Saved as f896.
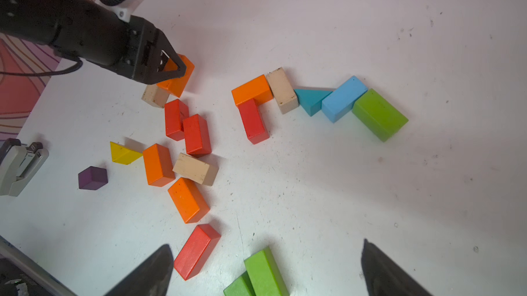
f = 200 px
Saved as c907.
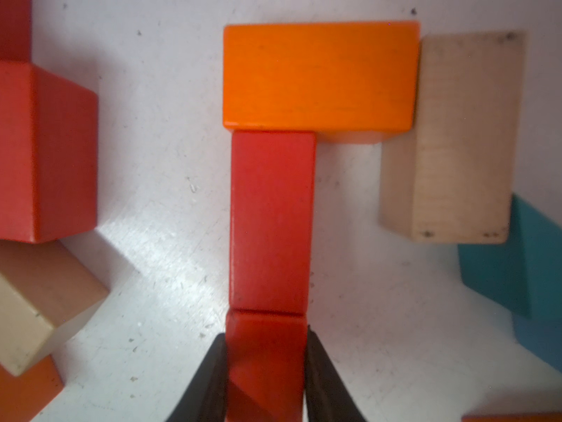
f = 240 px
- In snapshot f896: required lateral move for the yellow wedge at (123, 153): left
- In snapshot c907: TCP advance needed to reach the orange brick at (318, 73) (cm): 2
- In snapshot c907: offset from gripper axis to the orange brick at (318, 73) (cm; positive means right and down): (+1, -9)
